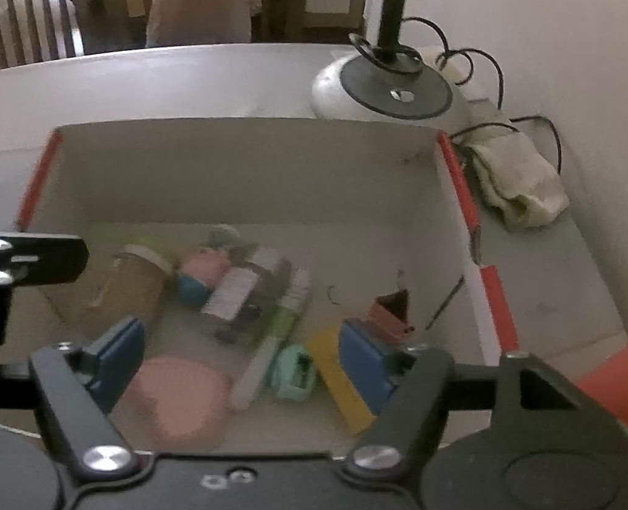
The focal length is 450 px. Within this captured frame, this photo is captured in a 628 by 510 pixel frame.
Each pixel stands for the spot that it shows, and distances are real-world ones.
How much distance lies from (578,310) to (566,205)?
117 millimetres

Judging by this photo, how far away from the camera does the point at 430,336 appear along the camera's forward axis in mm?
317

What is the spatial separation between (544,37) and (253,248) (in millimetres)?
450

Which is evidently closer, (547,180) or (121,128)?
(121,128)

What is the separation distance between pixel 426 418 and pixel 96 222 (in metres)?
0.340

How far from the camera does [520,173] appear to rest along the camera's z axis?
0.425m

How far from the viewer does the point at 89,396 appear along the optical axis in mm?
69

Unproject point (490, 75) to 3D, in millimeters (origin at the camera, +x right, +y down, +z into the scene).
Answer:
(248, -236, 559)

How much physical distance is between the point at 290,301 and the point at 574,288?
0.857 ft

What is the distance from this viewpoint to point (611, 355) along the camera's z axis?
13.19 inches

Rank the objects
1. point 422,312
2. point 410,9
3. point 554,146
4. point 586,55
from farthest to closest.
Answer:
point 410,9, point 554,146, point 586,55, point 422,312

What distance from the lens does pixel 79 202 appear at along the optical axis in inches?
12.60

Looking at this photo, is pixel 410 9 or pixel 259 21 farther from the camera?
pixel 259 21

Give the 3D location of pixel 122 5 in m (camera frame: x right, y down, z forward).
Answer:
(-0.389, -0.525, 0.801)

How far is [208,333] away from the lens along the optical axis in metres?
0.307

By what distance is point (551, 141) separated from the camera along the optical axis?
49.4 cm

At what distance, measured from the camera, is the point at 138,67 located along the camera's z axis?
1.603 ft
